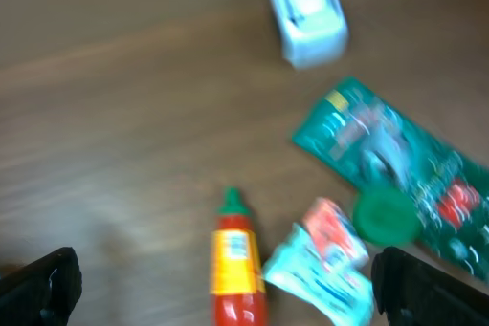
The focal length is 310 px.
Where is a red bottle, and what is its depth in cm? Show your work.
Pixel: (237, 286)
Opposite edges: (211, 258), (257, 256)
Size in pixels = √((257 − 211)² + (258 − 256)²) = 46 px
True size ≈ 5.5 cm
Depth = focal length × true size ÷ size in pixels = 310 × 5.5 ÷ 46 = 37.1 cm
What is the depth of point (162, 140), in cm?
47.9
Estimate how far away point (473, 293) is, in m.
0.066
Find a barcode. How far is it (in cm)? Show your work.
Pixel: (235, 244)
Opposite edges: (236, 232), (236, 259)
Size in pixels = 259 − 232 = 27 px
True size ≈ 3.1 cm
Depth = focal length × true size ÷ size in pixels = 310 × 3.1 ÷ 27 = 35.6 cm
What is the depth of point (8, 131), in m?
0.506
